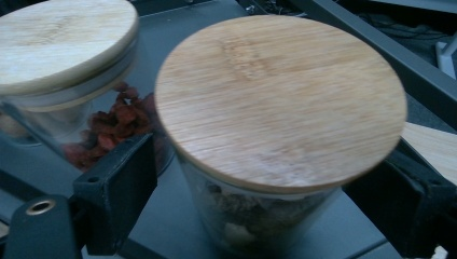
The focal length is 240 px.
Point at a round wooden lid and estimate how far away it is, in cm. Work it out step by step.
Location: (279, 94)
Edges: (157, 105), (405, 105)
Span in the image = 405 − 157 = 248 px
Real span ≈ 6.3 cm
Depth = focal length × real span / span in the image = 240 × 6.3 / 248 = 6.1 cm
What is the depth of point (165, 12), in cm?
27.5
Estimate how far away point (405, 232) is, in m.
0.062
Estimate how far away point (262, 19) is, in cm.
8.6
